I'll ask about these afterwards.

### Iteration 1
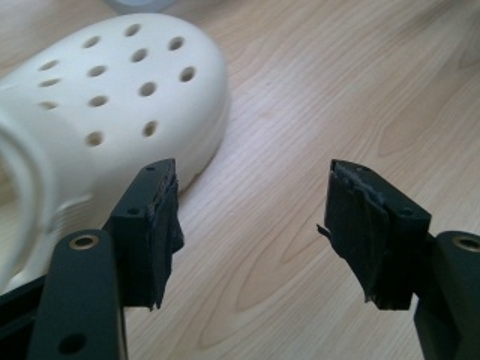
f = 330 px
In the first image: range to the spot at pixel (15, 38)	21.9 centimetres
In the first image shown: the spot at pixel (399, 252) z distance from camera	7.6 centimetres

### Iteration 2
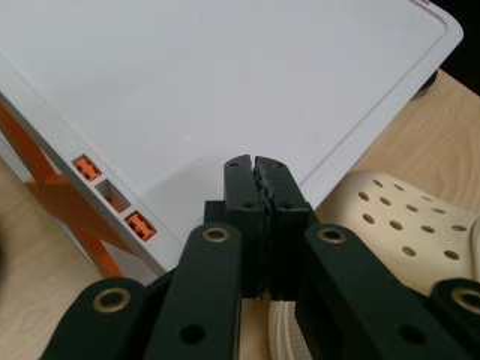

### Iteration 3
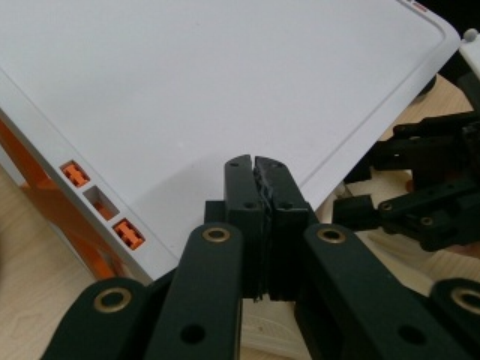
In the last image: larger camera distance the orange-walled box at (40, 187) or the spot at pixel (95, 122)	the orange-walled box at (40, 187)

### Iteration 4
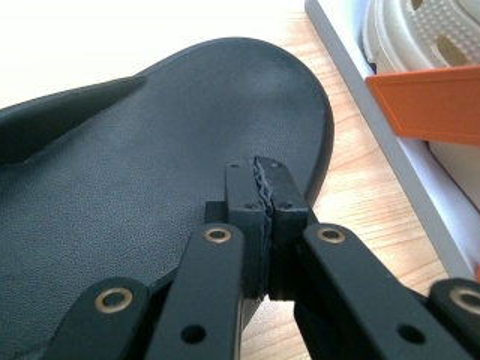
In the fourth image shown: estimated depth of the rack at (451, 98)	13.9 centimetres
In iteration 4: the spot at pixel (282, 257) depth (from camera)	8.3 centimetres
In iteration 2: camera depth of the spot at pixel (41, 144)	10.1 centimetres
